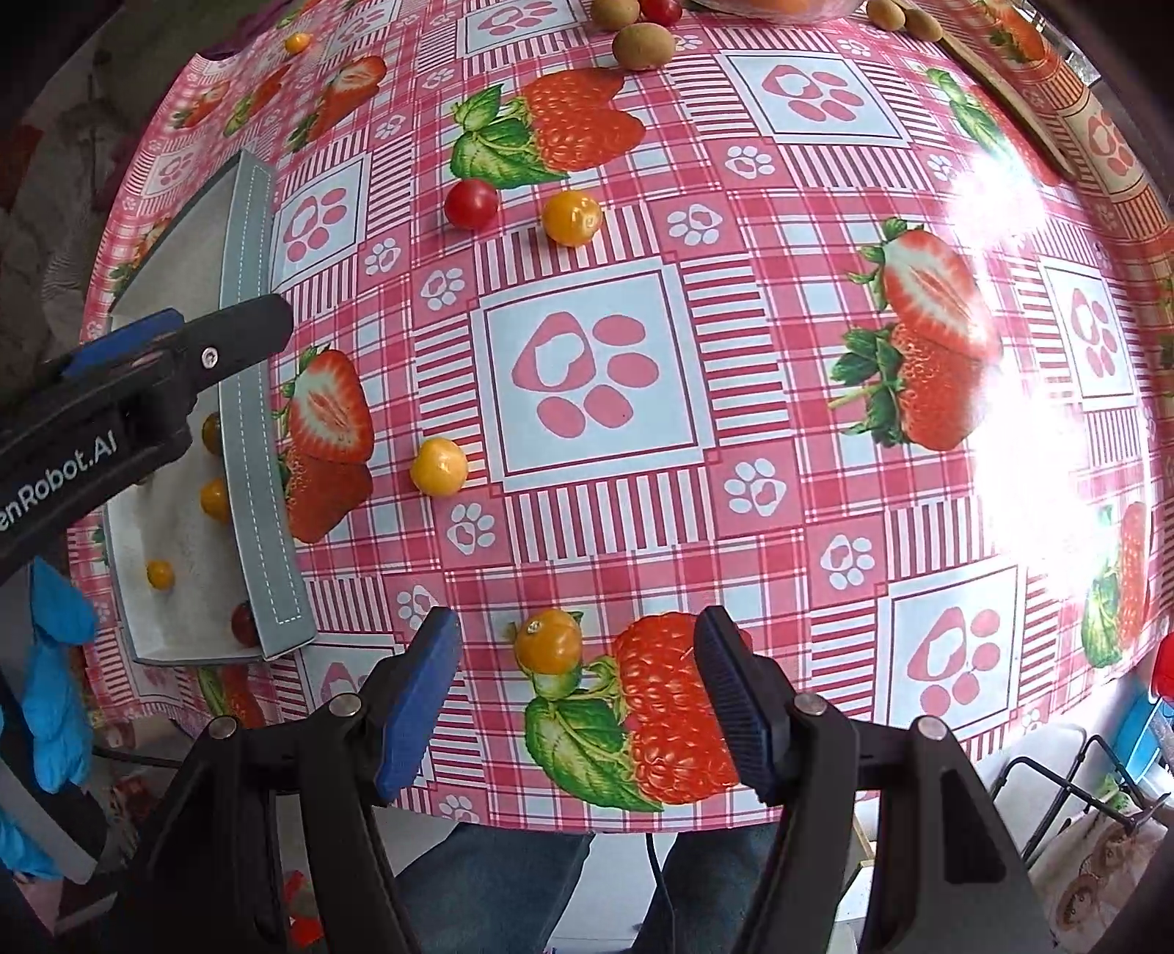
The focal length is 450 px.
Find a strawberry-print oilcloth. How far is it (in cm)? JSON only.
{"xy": [845, 382], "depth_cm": 12.7}
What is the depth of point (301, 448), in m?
0.179
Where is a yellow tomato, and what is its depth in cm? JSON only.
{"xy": [572, 216], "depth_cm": 12.9}
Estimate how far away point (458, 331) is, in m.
0.158
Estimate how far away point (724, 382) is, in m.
0.137
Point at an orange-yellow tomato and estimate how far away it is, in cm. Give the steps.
Pixel: (548, 643)
Edges: (515, 641), (581, 641)
Span in pixels = 581 − 515 = 66 px
Real span ≈ 2.1 cm
Distance from the camera = focal length × real span ÷ span in pixels = 450 × 2.1 ÷ 66 = 14.3 cm
